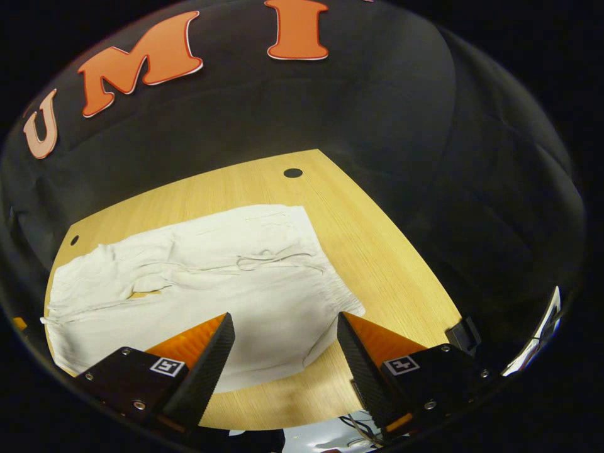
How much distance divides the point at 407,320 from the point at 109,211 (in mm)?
909

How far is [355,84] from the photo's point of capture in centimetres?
44.7

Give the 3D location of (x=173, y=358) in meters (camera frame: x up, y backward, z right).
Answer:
(-0.077, -0.066, -0.064)

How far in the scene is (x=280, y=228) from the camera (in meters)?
0.396

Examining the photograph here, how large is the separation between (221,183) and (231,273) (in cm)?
33.8

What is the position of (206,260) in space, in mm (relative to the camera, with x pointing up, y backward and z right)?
(-71, -334, -172)

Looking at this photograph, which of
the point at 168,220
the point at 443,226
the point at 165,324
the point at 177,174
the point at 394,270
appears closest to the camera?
the point at 165,324

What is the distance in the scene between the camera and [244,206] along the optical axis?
46.0cm

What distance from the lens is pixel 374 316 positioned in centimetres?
28.5

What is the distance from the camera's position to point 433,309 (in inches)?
11.24

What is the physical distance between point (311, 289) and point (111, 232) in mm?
583

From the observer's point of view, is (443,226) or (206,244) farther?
(443,226)

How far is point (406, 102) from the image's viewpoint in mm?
525

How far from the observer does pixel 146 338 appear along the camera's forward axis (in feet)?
0.674

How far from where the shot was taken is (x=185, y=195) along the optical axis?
498mm

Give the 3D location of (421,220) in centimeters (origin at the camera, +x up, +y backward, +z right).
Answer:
(3.1, -73.5, 50.0)

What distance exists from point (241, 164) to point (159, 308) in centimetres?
53.7

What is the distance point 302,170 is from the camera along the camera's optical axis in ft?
1.948

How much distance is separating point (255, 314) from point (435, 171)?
0.745 m

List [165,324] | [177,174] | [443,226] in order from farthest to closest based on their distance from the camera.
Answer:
[443,226], [177,174], [165,324]

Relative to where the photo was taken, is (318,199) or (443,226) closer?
(318,199)

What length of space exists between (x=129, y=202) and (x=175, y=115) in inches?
14.51

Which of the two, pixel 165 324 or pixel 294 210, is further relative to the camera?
pixel 294 210
